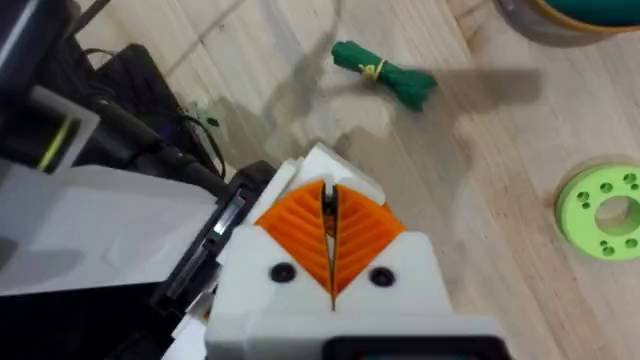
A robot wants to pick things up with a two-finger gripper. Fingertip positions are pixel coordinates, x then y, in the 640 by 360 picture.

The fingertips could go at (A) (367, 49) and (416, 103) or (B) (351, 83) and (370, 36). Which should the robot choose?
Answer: B

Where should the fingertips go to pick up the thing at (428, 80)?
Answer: [[370, 93], [395, 51]]

